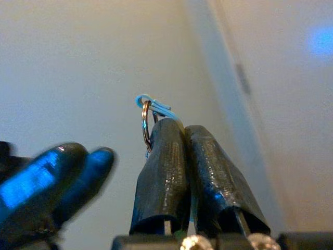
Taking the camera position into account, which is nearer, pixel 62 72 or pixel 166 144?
pixel 166 144

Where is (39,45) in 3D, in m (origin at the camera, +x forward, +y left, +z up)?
(0.509, 0.309, 0.187)

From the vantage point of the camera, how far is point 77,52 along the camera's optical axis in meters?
0.552

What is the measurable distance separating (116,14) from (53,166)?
0.627 meters

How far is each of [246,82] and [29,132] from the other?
27.76 inches

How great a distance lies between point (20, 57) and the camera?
1.591 feet

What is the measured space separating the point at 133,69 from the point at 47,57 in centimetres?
22.3

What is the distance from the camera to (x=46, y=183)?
111 millimetres

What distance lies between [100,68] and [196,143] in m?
0.558

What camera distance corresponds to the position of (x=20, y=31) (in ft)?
1.615

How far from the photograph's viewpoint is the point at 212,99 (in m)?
0.815

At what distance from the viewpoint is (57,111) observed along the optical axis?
19.83 inches

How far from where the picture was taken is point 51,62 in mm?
517

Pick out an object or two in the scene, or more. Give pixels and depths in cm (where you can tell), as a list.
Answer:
- light-blue clip (155, 105): 11.7 cm
- metal ring (145, 122)

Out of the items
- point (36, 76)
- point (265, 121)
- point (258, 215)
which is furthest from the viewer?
point (265, 121)

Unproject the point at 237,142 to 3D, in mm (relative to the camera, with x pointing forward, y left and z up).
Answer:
(854, -287, -81)

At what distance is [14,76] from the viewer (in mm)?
472

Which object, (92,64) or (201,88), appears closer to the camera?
(92,64)
